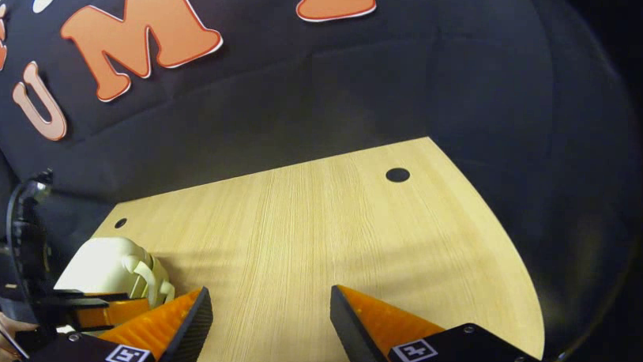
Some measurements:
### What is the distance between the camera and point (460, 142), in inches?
Approx. 24.5in.

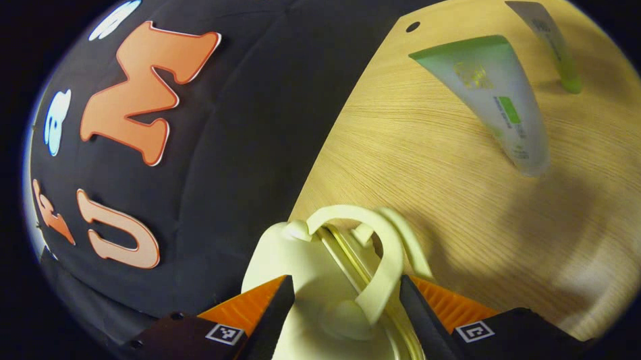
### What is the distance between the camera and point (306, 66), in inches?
Approx. 18.1in.

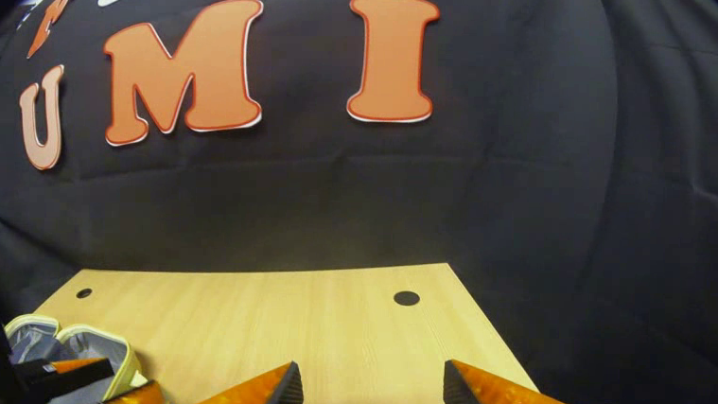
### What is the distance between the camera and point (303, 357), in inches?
Approx. 15.9in.

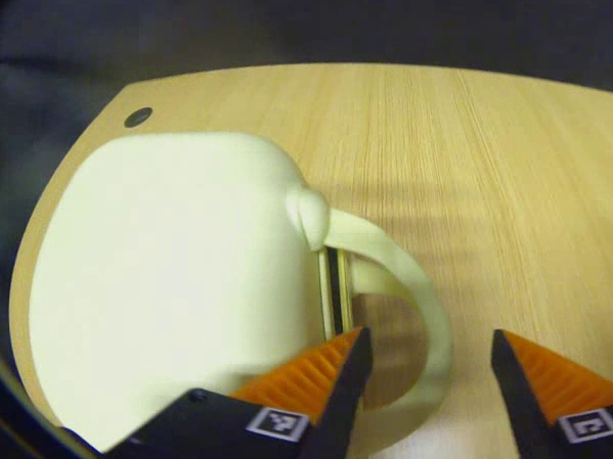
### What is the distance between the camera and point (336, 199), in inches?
Approx. 13.7in.

